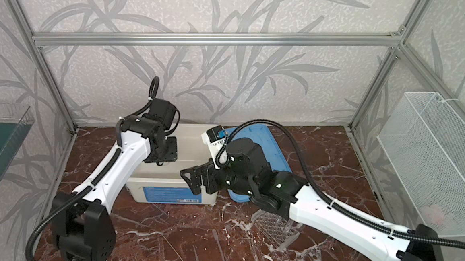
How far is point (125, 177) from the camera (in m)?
0.577
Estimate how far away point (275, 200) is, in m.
0.551
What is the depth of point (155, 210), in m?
0.990
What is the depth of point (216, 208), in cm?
99.4
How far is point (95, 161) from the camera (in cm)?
112.3
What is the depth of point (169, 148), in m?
0.812
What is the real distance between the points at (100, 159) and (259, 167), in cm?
74.7
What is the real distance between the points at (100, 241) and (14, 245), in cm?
58.6
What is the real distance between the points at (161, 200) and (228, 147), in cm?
45.8
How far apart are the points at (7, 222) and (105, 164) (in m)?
0.547
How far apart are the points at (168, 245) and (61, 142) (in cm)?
65.0
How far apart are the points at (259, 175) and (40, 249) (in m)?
0.730
